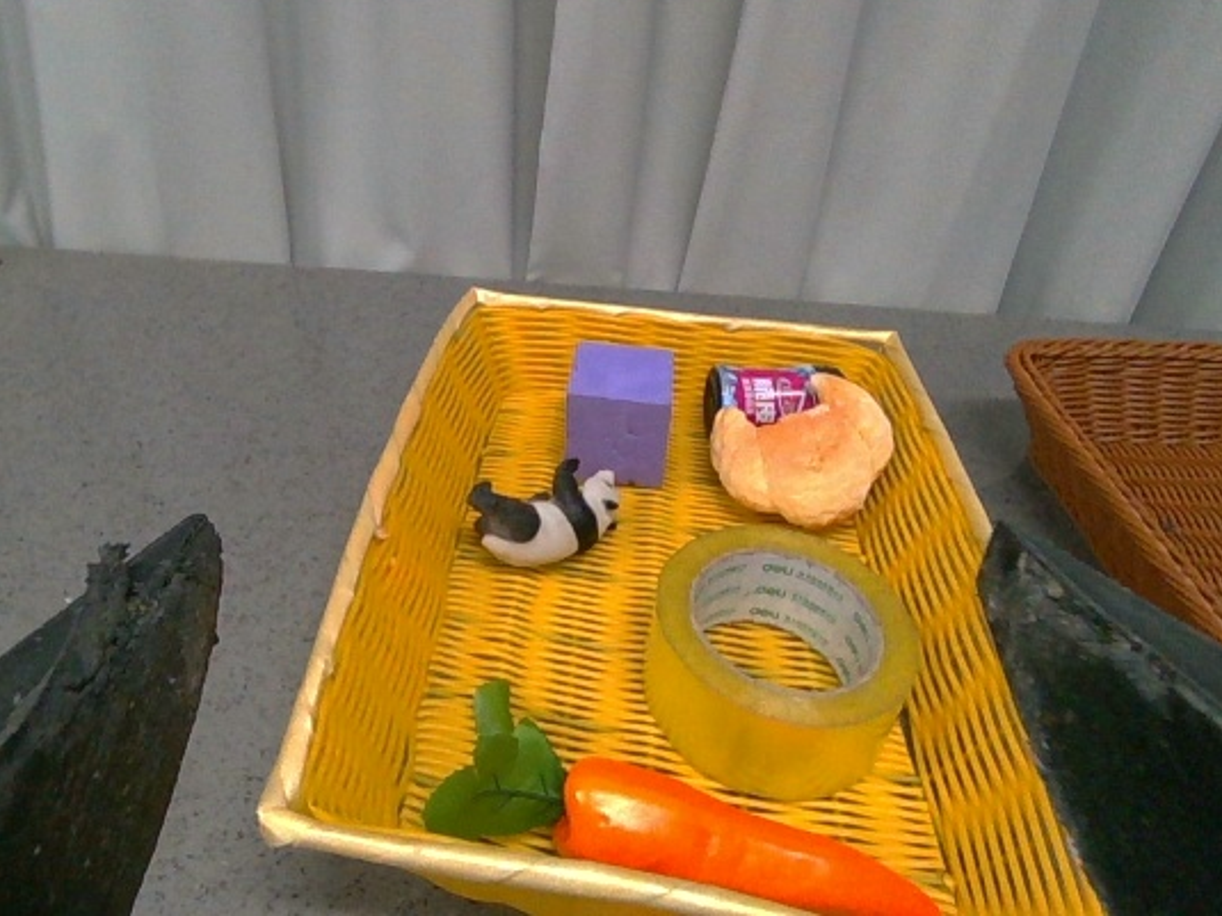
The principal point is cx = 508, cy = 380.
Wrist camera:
Please state where the tape is relative to the camera as three numbers (x, y, z) in inches, using axes x right, y down, z forward.
(3.7, 5.3, 13.7)
